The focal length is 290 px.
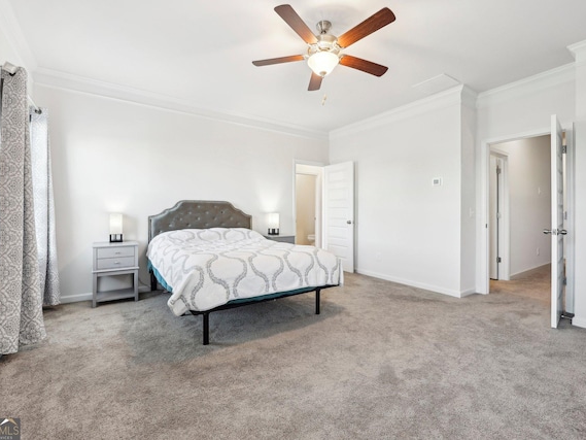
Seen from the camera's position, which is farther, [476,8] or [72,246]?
[72,246]

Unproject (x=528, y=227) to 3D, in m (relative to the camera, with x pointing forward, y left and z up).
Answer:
(5.58, -4.38, -0.13)

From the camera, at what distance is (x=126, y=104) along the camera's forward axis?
3.96 m

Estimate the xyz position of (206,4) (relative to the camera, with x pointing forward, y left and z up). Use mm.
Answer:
(2327, 698, 1730)

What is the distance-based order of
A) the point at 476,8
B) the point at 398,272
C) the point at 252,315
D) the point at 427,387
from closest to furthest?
the point at 427,387, the point at 476,8, the point at 252,315, the point at 398,272

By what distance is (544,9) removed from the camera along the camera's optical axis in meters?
2.44

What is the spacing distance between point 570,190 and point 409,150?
1977 mm

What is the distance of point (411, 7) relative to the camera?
238cm

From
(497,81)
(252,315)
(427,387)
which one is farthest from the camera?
(497,81)

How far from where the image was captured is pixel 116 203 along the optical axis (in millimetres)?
3917

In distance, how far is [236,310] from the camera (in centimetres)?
336

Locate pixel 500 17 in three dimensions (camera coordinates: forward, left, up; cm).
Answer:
(252, -174, 171)

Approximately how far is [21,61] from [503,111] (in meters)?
5.70

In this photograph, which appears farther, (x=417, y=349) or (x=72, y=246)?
(x=72, y=246)

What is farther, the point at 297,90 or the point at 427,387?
the point at 297,90

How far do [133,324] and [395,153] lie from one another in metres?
4.40

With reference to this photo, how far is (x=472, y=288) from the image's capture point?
4.21 m

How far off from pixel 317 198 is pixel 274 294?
4725mm

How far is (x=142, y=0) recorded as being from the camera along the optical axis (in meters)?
2.26

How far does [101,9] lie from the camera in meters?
2.36

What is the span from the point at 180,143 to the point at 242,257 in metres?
2.59

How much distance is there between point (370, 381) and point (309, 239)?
244 inches

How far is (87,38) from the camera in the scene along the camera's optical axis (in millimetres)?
2761
